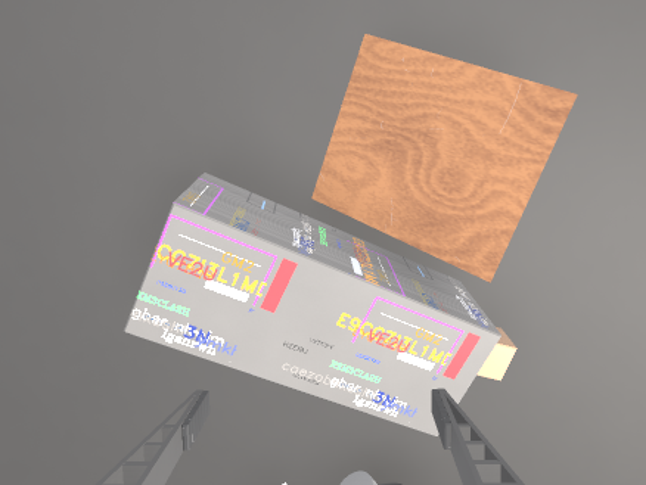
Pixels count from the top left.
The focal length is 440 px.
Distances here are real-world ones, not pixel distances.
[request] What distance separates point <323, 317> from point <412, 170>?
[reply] around 3.5 inches
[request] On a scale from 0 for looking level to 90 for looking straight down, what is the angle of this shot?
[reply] around 69 deg
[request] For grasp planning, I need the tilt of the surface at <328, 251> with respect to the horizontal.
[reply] around 90 deg
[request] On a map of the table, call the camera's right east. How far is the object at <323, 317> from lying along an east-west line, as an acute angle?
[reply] around 25 deg
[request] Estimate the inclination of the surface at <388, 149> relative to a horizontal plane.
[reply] around 33 deg
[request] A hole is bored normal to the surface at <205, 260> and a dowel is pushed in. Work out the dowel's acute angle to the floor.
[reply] around 90 deg
